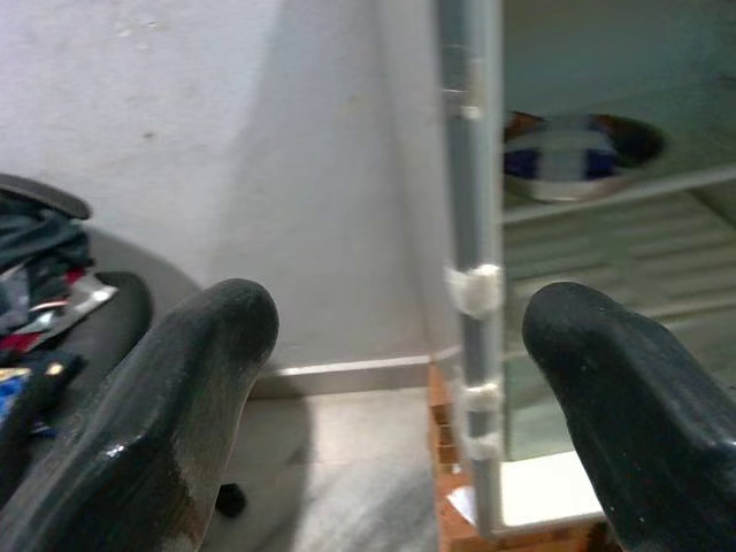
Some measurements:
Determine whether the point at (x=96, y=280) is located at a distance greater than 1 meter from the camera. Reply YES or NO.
NO
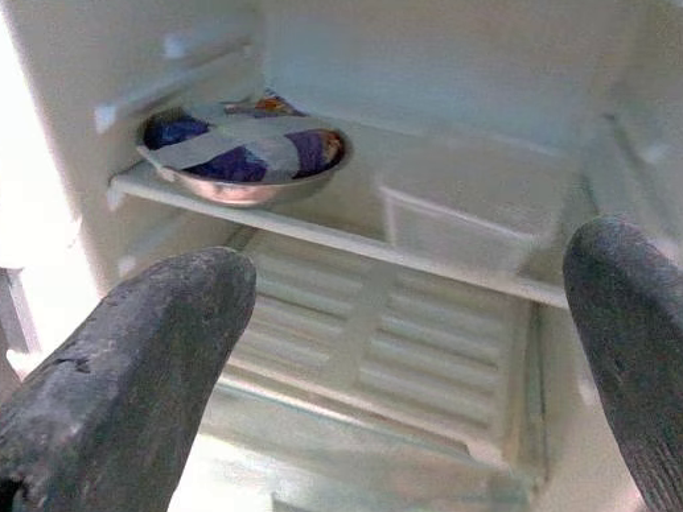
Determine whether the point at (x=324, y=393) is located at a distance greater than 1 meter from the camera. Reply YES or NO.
NO
